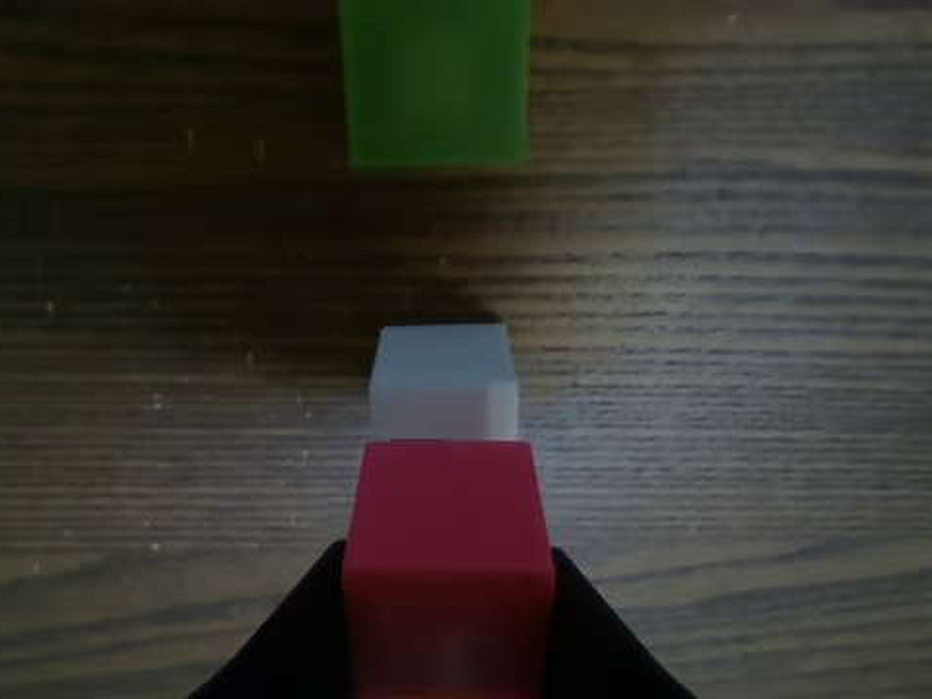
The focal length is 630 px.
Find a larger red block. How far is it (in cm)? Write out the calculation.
Position in the image: (449, 573)
Edge pixels: (342, 569), (552, 569)
Span in pixels = 552 − 342 = 210 px
True span ≈ 2.5 cm
Depth = focal length × true span / span in pixels = 630 × 2.5 / 210 = 7.5 cm
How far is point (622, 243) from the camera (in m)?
0.124
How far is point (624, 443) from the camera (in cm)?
14.3
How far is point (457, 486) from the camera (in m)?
0.088
